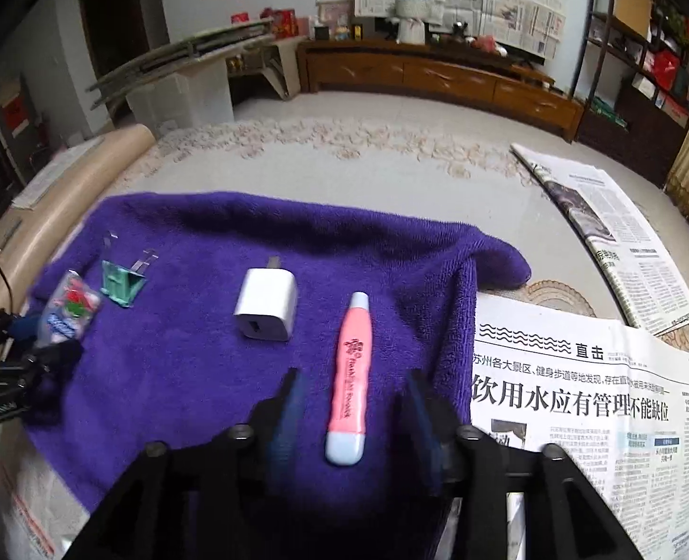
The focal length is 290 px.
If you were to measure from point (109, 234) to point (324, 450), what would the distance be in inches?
10.48

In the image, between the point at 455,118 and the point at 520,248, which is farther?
the point at 455,118

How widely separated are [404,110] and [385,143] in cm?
140.3

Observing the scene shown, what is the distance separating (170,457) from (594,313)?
0.252m

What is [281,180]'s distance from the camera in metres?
0.256

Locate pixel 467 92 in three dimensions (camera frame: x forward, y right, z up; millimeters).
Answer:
(1396, 724, 1153)

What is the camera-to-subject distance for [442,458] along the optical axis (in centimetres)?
6.1

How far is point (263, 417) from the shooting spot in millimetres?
81

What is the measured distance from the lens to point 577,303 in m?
0.162

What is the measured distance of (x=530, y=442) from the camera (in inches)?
4.41

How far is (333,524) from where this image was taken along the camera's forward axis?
9.4cm

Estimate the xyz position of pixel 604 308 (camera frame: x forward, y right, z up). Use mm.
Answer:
(158, 198, -17)

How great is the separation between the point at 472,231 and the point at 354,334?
82mm

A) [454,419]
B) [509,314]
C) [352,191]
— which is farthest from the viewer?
[352,191]

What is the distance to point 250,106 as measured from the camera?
162.7 cm

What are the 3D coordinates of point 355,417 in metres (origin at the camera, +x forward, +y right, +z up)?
(0.116, 0.005, -0.059)

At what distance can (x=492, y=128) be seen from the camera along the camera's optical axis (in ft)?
4.299

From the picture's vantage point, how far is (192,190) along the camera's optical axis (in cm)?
26.5

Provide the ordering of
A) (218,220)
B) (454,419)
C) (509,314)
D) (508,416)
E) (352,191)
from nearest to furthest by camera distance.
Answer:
(454,419)
(508,416)
(509,314)
(218,220)
(352,191)

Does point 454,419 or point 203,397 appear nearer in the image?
point 454,419

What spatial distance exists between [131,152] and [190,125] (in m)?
1.047

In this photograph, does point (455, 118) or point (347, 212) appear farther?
point (455, 118)

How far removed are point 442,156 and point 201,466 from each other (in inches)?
12.41
